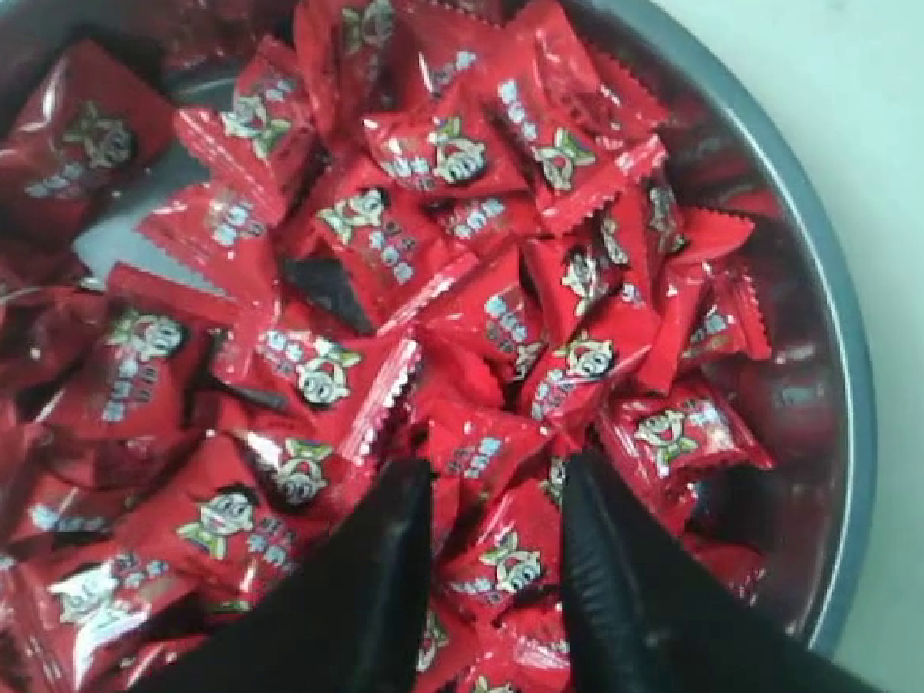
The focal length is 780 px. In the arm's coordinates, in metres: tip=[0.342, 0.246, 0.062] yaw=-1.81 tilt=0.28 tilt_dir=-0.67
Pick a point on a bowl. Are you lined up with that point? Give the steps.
Bowl: pixel (177, 15)
Where the gripper would land: (468, 418)
Offset right in the image ≈ -0.062 m
Offset up in the image ≈ 0.085 m
Image right, in the arm's axes = (cos(yaw), sin(yaw)) = (cos(-1.81), sin(-1.81)) = (-0.237, -0.972)
Image up, in the arm's axes = (-sin(yaw), cos(yaw)) = (0.972, -0.237)
Move = offset right · image right + offset up · image up = -0.062 · (-0.237, -0.972) + 0.085 · (0.972, -0.237) = (0.097, 0.040) m
New position = tip + move = (0.342, 0.246) + (0.097, 0.040) = (0.439, 0.286) m
Length of the move = √(0.097² + 0.040²) = 0.105 m
Lined up (within 0.02 m)? 0.105 ≥ 0.02, so no
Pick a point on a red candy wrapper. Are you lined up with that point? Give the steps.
Red candy wrapper: pixel (511, 557)
Where the gripper would land: (468, 418)
Offset right in the image ≈ 0.011 m
Offset up in the image ≈ -0.035 m
Image right, in the arm's axes = (cos(yaw), sin(yaw)) = (cos(-1.81), sin(-1.81)) = (-0.237, -0.972)
Image up, in the arm's axes = (-sin(yaw), cos(yaw)) = (0.972, -0.237)
Move = offset right · image right + offset up · image up = 0.011 · (-0.237, -0.972) + (-0.035) · (0.972, -0.237) = (-0.037, -0.002) m
New position = tip + move = (0.342, 0.246) + (-0.037, -0.002) = (0.305, 0.244) m
Length of the move = √((-0.037)² + (-0.002)²) = 0.037 m
Lined up (within 0.02 m)? 0.037 ≥ 0.02, so no
